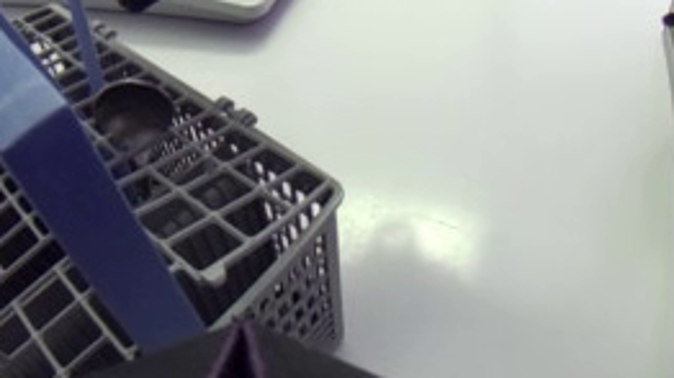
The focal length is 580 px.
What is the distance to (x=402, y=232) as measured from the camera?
0.323 meters

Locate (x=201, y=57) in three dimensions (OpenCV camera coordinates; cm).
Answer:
(-10.2, -10.1, 43.2)

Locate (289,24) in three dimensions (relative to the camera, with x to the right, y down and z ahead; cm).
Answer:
(-3.6, -13.1, 44.9)

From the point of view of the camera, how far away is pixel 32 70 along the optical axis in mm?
100

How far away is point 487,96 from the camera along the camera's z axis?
1.265 feet

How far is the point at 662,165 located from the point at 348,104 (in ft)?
0.710

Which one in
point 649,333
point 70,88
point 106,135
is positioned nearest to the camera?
point 106,135

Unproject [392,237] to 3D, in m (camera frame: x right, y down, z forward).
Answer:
(0.031, 0.027, 0.321)

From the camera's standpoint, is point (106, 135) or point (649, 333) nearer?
point (106, 135)

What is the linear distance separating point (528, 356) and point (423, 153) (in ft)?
0.464

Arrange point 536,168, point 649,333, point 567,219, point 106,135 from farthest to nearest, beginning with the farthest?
point 536,168 > point 567,219 > point 649,333 > point 106,135

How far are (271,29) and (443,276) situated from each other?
24.8 cm

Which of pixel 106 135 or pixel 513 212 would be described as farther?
pixel 513 212

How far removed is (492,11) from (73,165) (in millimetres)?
411

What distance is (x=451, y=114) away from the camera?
0.377 m

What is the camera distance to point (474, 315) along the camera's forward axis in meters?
0.289

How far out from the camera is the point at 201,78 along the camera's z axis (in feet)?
1.363

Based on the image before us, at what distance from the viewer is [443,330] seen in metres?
0.285

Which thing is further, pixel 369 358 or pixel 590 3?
pixel 590 3

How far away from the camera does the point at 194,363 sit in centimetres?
7.8

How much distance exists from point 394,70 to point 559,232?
16.4 cm

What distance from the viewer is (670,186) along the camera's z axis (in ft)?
1.084

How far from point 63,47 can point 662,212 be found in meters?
0.349
